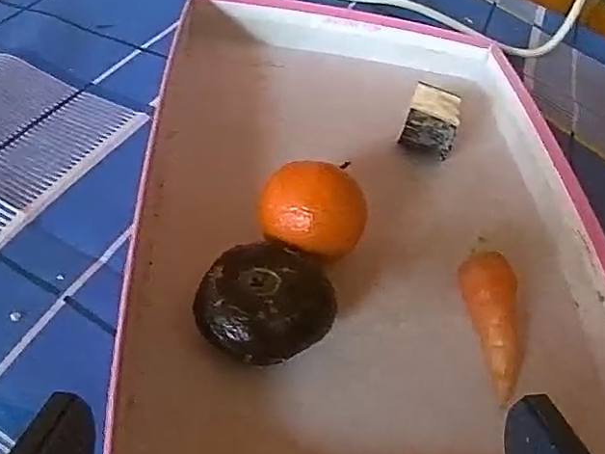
1. When adding a border on one side to centre the carrot, which side is left without a border, right or left?
Left.
2. Would it be wrong to say the carrot is in the left half of the picture?
Yes.
